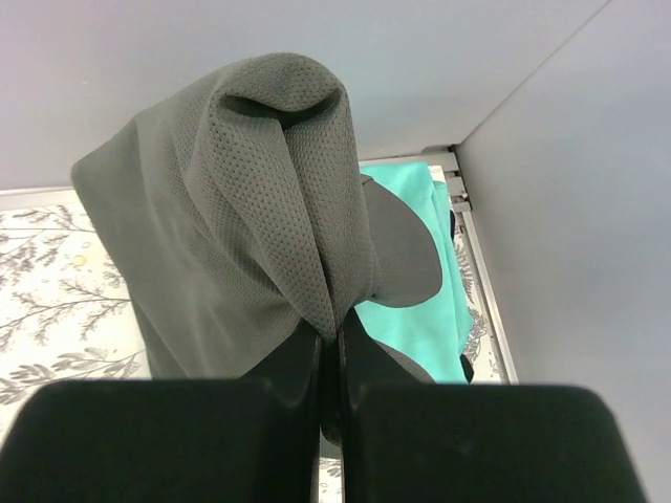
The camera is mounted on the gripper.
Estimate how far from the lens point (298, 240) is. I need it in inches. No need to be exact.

approximately 4 inches

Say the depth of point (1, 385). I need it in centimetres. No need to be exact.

approximately 30 centimetres

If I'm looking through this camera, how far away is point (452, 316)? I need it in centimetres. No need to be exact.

approximately 32 centimetres

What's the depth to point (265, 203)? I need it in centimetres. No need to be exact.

approximately 10 centimetres

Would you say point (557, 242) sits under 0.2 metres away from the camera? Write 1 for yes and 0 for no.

0

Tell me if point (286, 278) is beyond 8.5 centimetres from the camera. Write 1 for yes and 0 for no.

1

